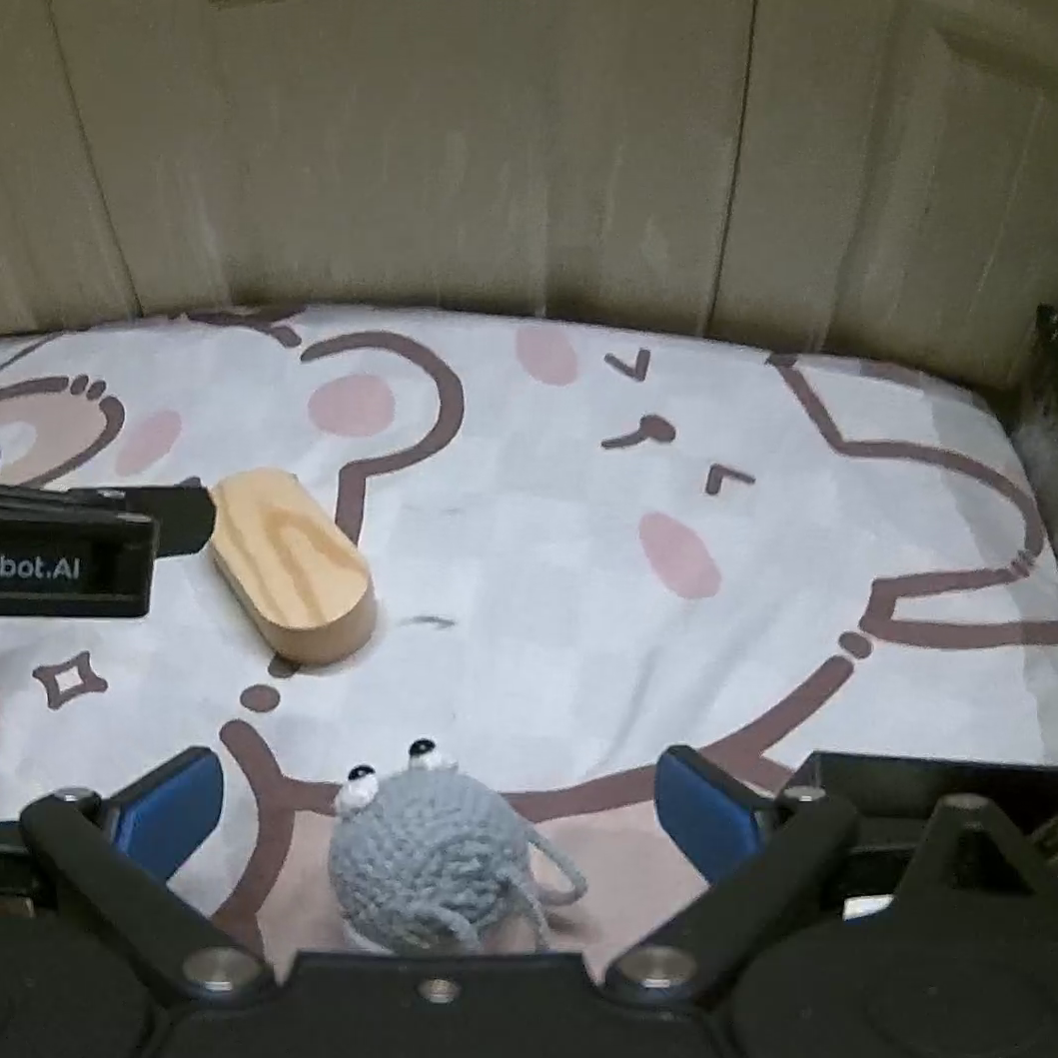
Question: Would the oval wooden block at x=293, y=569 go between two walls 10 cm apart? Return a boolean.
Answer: true

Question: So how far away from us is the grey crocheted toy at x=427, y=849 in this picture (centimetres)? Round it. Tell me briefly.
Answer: I'd estimate 17 cm.

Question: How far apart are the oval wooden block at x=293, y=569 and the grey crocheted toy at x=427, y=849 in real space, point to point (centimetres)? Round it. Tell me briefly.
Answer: I get 13 cm.

